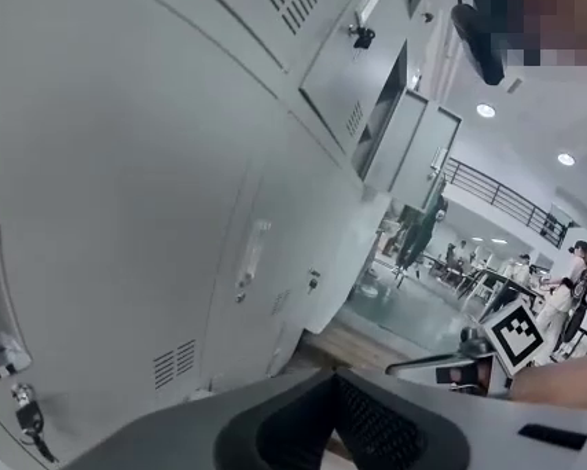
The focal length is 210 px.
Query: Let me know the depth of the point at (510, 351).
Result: 0.127 m
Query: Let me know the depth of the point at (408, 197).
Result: 0.715 m
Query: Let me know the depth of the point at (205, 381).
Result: 0.316 m
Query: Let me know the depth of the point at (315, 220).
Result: 0.485 m
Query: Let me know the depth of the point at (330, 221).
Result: 0.586 m
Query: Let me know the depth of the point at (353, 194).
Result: 0.677 m
